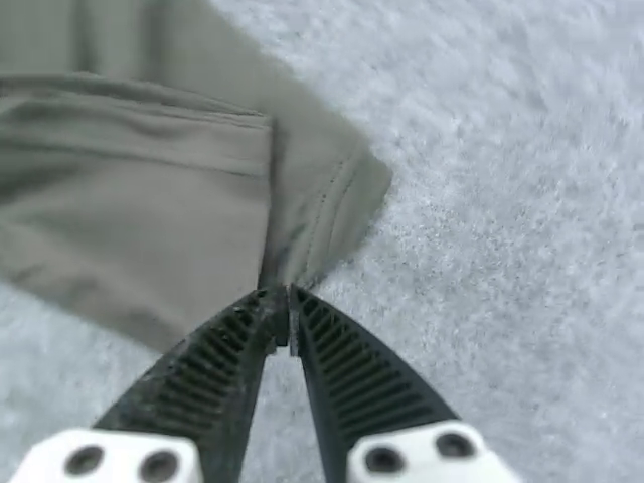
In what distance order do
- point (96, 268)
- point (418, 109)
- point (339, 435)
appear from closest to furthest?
point (339, 435)
point (96, 268)
point (418, 109)

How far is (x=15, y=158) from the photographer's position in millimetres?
172

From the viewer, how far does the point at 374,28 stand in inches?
7.92

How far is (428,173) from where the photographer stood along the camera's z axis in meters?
0.215

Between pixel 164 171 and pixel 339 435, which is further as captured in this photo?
pixel 164 171

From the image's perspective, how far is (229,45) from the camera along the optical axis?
189 mm

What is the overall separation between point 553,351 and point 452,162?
0.392ft

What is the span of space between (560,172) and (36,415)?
26.6 centimetres

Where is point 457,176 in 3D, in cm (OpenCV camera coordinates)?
(6.8, -2.8, 21.9)

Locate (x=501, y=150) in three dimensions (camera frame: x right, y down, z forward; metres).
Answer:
(0.090, -0.041, 0.222)

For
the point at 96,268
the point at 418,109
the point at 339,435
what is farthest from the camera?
the point at 418,109

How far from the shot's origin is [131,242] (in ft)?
0.599

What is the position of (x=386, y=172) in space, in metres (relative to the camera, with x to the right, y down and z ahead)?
(0.033, -0.029, 0.211)

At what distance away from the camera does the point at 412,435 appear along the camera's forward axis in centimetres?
7.7

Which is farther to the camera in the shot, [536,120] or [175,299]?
[536,120]

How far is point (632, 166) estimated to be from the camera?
24.1cm

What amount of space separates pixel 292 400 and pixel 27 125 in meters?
0.160

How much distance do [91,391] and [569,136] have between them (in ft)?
0.829

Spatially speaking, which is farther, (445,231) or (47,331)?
(445,231)

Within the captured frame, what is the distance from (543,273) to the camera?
9.38 inches

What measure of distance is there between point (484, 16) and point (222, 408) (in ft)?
0.674

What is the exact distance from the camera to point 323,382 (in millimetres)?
96

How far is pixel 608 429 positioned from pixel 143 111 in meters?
0.299
